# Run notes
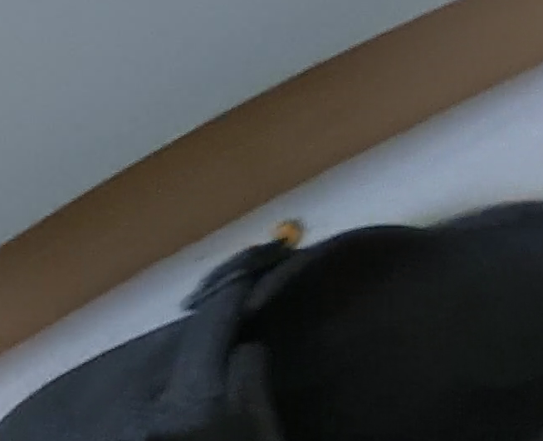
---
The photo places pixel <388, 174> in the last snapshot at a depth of 10.3 inches.
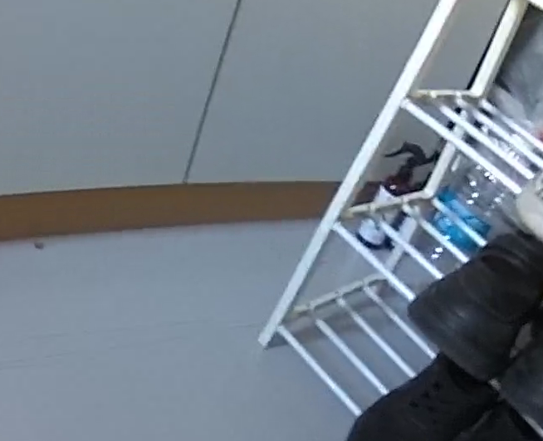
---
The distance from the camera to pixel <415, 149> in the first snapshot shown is 10.4 inches.
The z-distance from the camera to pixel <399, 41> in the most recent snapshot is 35.3 inches.
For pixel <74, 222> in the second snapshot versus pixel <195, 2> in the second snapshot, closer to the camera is pixel <195, 2> in the second snapshot.
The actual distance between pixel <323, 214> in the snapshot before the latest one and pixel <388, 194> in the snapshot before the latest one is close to 1.1 inches.
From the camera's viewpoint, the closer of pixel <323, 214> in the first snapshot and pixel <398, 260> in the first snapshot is pixel <398, 260> in the first snapshot.
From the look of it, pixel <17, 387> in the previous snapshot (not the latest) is 10.0 inches from the camera.
